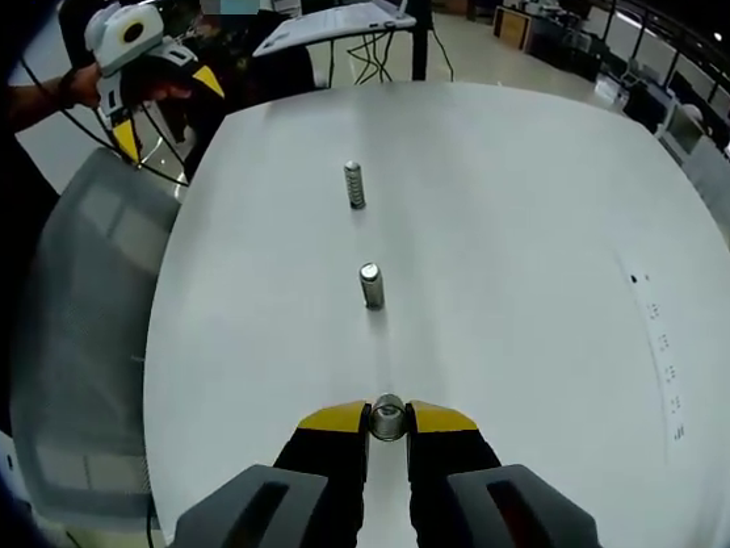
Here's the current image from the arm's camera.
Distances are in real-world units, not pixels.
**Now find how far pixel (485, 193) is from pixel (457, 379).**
0.209 m

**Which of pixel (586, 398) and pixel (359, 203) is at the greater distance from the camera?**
Pixel (359, 203)

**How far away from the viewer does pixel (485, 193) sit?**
0.291 m

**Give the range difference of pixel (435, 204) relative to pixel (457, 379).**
0.088 m

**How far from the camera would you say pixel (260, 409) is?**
0.199 m

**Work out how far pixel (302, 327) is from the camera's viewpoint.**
0.231 m

